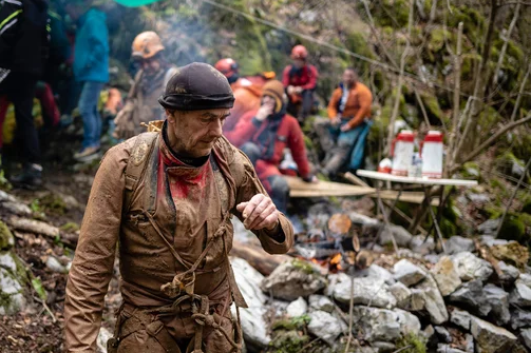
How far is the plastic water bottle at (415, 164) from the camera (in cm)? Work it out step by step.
Edges: (416, 152), (414, 176)
Actual size ~ 31.9 cm
Apparent size = sqrt((416 - 414)**2 + (176 - 152)**2) = 24 px
Focal length ~ 500 px
Distance = focal length * actual size / apparent size = 500 * 31.9 / 24 = 664.6 cm
